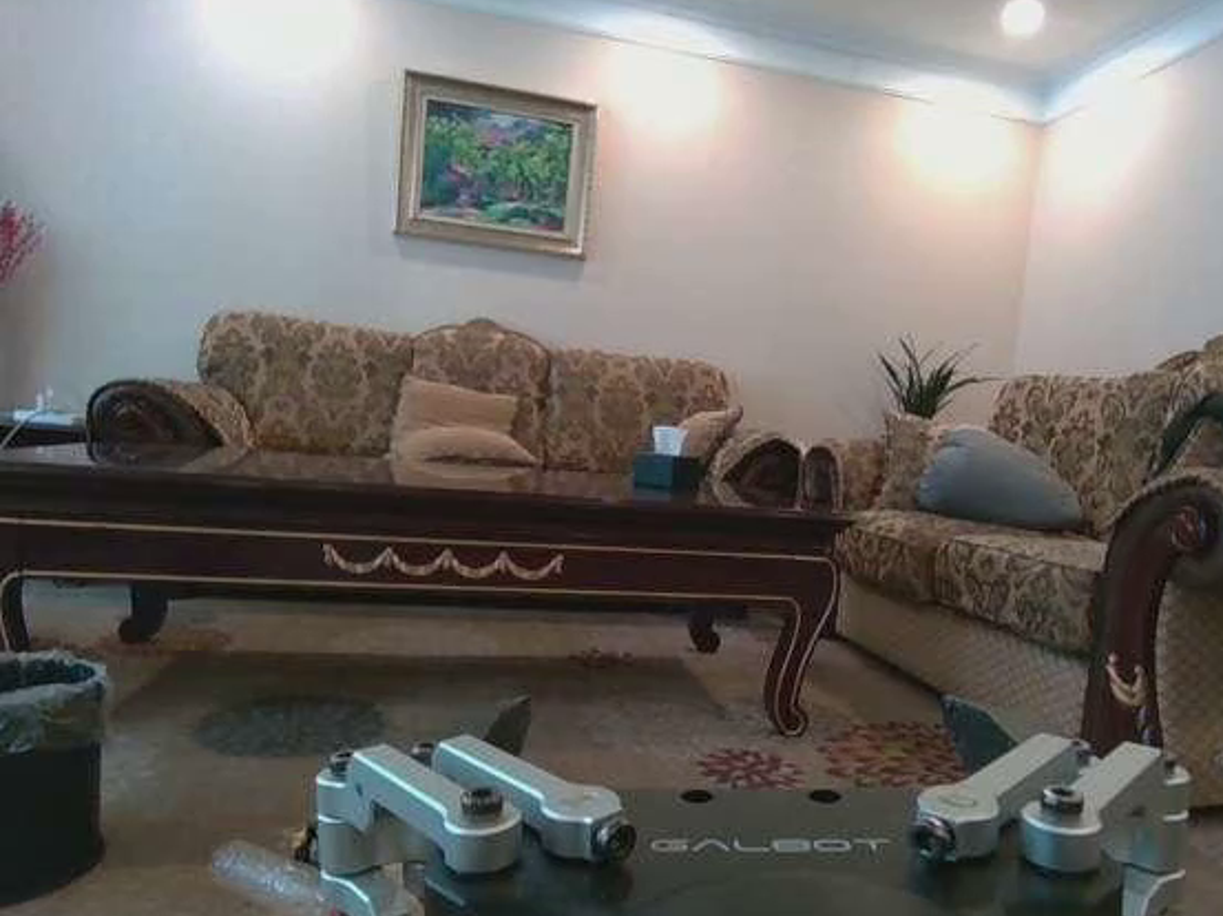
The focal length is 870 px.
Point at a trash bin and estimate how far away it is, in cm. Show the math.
Location: (51, 691)
Endpoints: (53, 653), (53, 888)
Size in pixels = 888 − 653 = 235 px
Actual size ≈ 32.3 cm
Distance = focal length × actual size / size in pixels = 870 × 32.3 / 235 = 119.6 cm
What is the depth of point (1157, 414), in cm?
241.4
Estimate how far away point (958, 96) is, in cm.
417.7
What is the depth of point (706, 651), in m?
2.633
